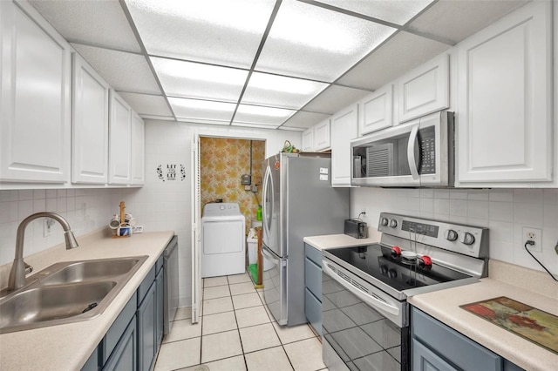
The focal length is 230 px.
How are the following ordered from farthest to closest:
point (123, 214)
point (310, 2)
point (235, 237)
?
point (235, 237) > point (123, 214) > point (310, 2)

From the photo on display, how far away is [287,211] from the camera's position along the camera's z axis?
2.22m

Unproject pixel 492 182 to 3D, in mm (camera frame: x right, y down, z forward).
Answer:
(1012, -14, 1085)

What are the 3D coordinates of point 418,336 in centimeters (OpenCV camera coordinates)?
(67, 73, 111)

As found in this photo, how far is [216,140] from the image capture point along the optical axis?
13.1ft

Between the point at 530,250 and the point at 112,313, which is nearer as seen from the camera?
the point at 112,313

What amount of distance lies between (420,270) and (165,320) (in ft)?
7.13

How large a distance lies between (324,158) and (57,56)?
2039 mm

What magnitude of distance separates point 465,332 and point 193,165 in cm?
225

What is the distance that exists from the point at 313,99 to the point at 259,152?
2306 millimetres

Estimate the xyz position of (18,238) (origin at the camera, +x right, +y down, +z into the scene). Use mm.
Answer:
(-1291, 262, 1134)

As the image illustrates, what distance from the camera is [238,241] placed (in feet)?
11.9

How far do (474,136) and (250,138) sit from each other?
2.31 metres

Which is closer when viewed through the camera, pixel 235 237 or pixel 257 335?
pixel 257 335

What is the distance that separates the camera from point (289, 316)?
225 cm

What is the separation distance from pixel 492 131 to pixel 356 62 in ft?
2.70

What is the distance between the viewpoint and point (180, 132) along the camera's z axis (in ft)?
9.18

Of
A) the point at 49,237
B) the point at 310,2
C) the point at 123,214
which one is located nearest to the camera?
the point at 310,2

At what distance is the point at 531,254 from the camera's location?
3.90ft

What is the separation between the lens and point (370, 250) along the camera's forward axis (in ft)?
6.14

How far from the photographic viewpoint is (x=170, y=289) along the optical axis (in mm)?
2242

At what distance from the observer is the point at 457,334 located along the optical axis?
929 mm

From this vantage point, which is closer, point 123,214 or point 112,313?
point 112,313
